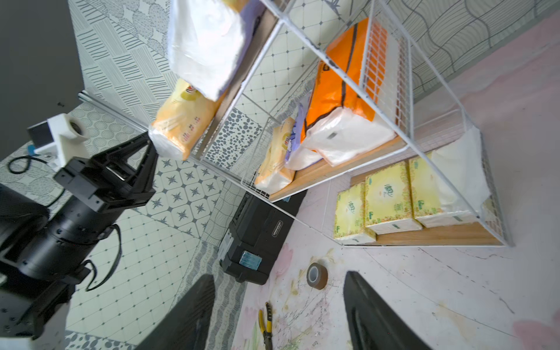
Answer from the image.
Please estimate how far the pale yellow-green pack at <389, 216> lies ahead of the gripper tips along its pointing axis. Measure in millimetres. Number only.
238
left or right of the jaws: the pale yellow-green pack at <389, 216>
right
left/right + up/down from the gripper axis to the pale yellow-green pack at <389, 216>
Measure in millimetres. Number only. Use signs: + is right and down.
213, 152
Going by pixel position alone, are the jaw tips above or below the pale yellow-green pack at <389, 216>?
below
